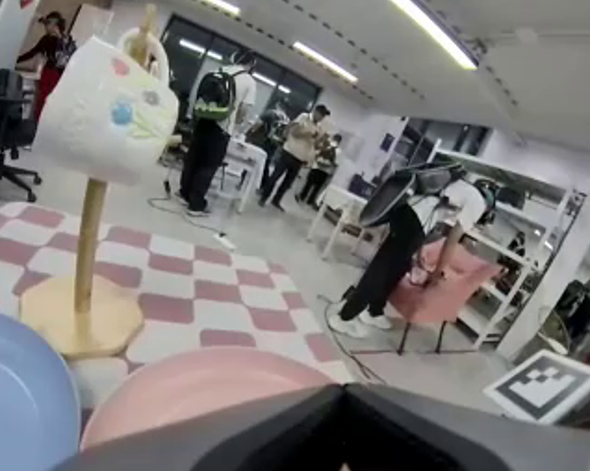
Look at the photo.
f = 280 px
spatial distance the white cup at pixel (x=110, y=108) to point (x=451, y=21): 10.8ft
line length point (x=433, y=67) to point (x=318, y=292): 11.1ft
